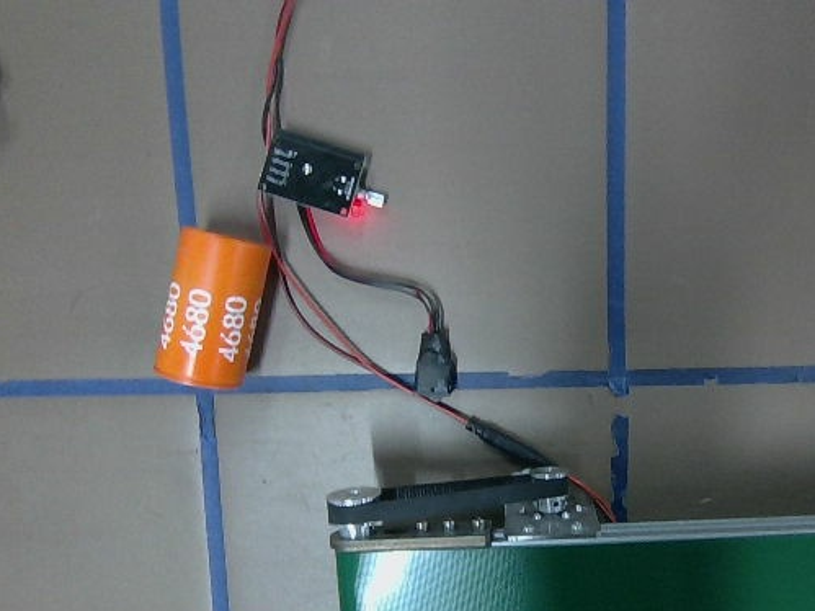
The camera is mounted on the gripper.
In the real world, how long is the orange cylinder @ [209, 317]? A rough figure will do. 3 inches.
